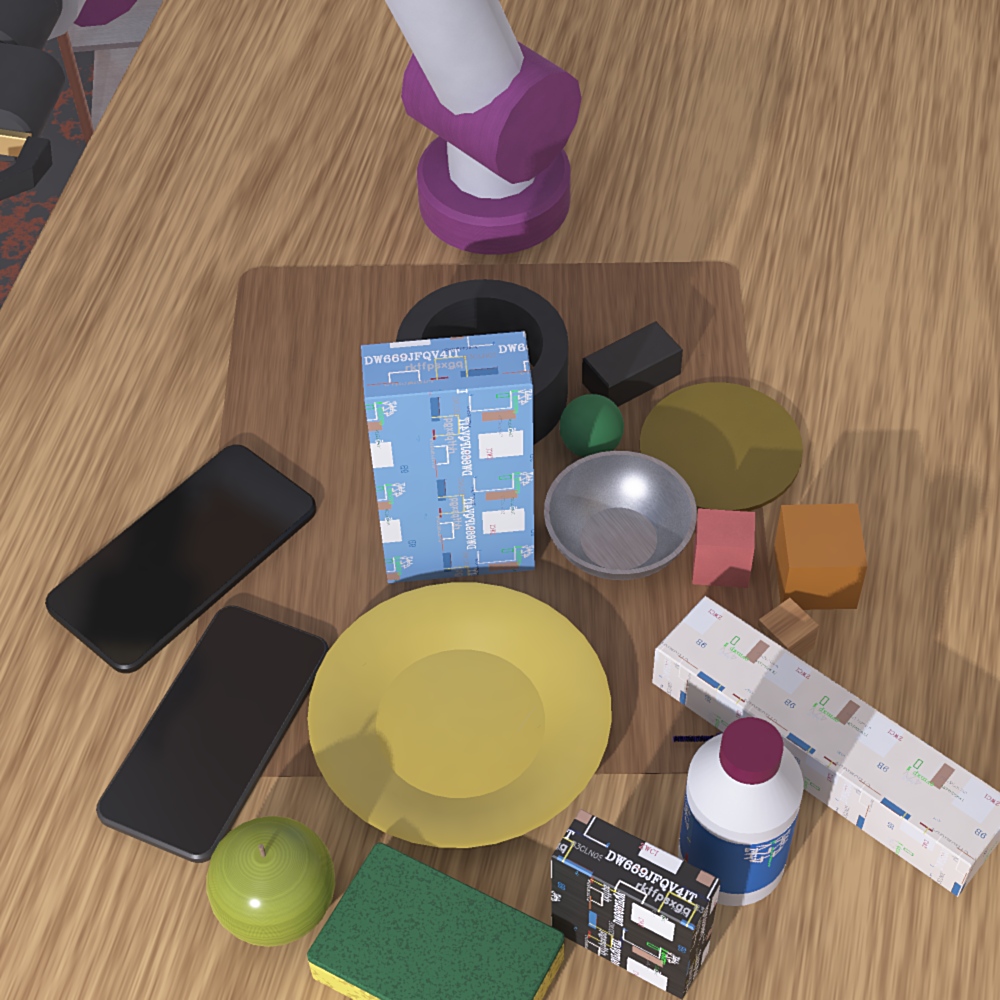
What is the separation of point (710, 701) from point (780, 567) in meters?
0.106

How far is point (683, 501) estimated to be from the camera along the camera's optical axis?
1.085 meters

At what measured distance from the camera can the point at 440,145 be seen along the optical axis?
1258mm

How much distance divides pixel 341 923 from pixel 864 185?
0.650 m

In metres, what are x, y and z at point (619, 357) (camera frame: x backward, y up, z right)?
(-1.151, 0.090, 0.075)

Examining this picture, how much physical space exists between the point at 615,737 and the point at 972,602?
230 mm

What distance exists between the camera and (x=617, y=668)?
1047 millimetres

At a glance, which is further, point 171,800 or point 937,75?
point 937,75

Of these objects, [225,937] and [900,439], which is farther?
[900,439]

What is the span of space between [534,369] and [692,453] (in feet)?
0.366

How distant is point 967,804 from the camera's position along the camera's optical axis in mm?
949

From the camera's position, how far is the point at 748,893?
3.114 feet

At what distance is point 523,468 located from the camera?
3.301 feet

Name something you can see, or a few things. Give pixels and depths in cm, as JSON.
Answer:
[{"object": "phone", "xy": [180, 558], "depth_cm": 108.9}, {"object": "sponge", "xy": [430, 938], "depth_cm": 92.3}]

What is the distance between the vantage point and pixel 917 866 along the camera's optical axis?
38.08 inches

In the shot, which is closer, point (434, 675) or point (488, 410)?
point (488, 410)

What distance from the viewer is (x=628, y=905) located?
87.8 cm

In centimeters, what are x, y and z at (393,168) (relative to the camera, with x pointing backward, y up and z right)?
(-129.6, 23.5, -7.6)
